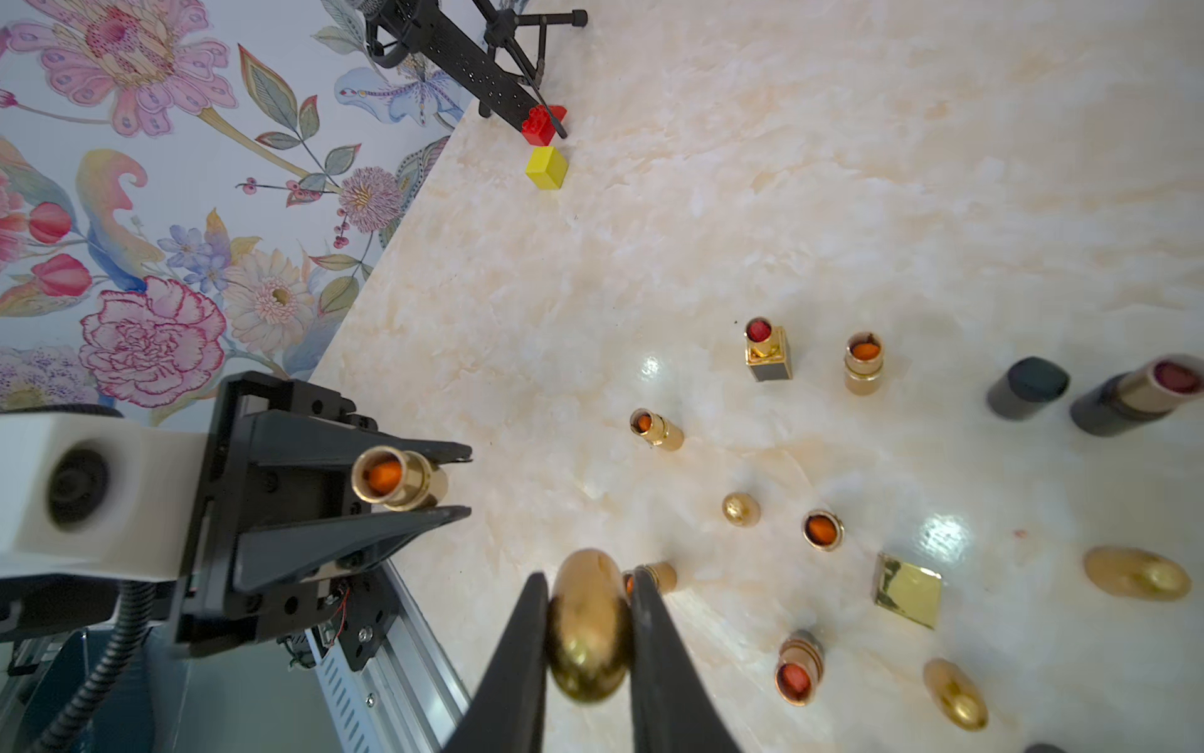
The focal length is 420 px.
Input: Estimate depth: the black-based tube seen at (1035, 383). (Unit: cm)
Output: As far as I can tell, the black-based tube seen at (1035, 383) is 18.9 cm from the camera.
Input: The black-based tube seen at (1035, 383): how long? (Unit: cm)
Output: Taking its longest dimension, the black-based tube seen at (1035, 383) measures about 3.7 cm.
Input: Which is closer to the camera if you compare the yellow block seen at (549, 165) and the gold cap seen at (742, 511)?
Output: Looking at the yellow block seen at (549, 165) and the gold cap seen at (742, 511), the camera sits closer to the gold cap.
Input: Using depth, how far is the yellow block seen at (549, 165) from the black-based tube seen at (1035, 383)? (Unit: cm)
Output: From the yellow block seen at (549, 165) to the black-based tube seen at (1035, 383) it is 39.9 cm.
